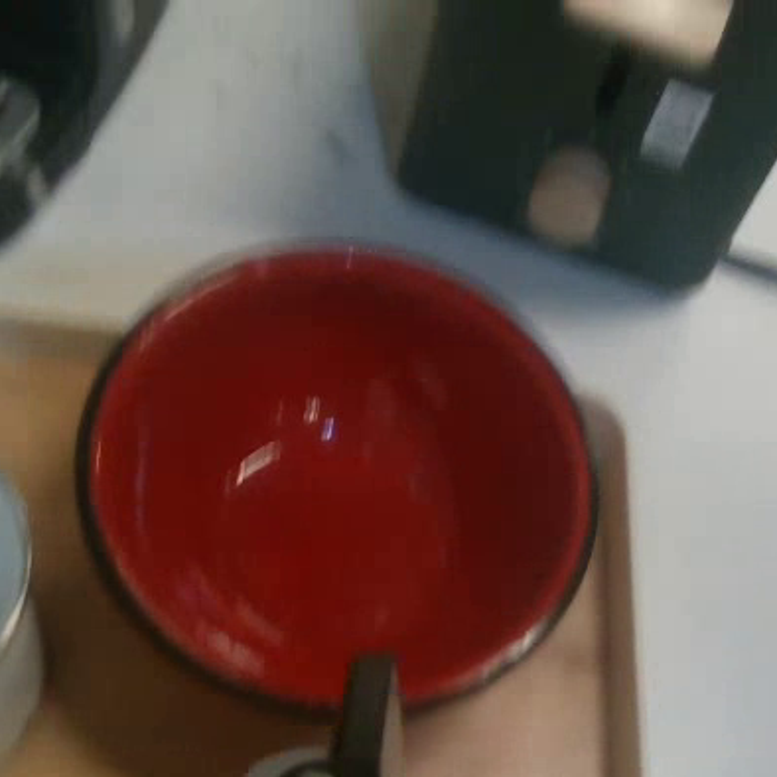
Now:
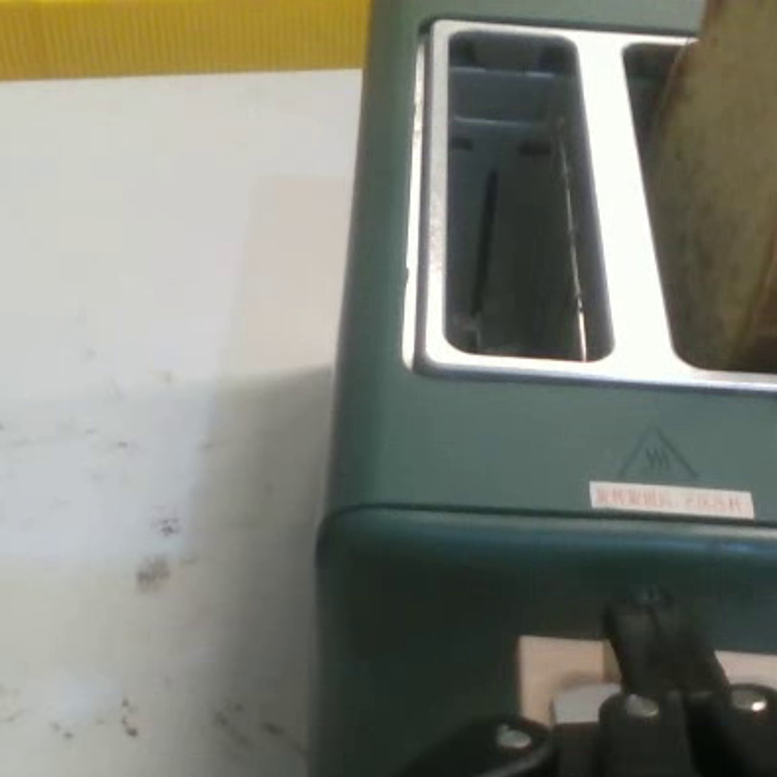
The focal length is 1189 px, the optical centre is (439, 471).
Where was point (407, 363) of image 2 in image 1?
out of view
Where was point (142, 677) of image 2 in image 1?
[308, 58]
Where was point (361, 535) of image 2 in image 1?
out of view
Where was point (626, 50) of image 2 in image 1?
out of view
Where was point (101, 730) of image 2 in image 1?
[275, 79]
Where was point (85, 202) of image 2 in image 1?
out of view
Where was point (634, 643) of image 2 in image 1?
out of view
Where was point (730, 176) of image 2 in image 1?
out of view
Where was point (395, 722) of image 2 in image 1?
[481, 45]
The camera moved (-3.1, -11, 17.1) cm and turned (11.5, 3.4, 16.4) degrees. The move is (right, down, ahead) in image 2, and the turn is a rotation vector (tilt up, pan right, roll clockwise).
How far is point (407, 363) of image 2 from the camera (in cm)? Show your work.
Match in image 1: out of view, so can't triangulate
Depth ~ 23.8 cm
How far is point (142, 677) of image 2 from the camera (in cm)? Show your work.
Match in image 1: (308, 58)
Lens distortion: small
With the camera's turn undone = (308, 58) rotated by (-11.5, -3.4, -16.4) degrees = (169, 366)
Disparity in y = 366 - 677 = -311 px
Pixels from centre = 366 - 471 = -105 px
Depth = (focal length * move down - pixels from centre * move ahead) / disparity = (1189 * (-11) - (-105) * 17.1) / (-311) = (-13079 - (-1795.5)) / (-311) = -11283.5 / (-311) = 36.3 cm
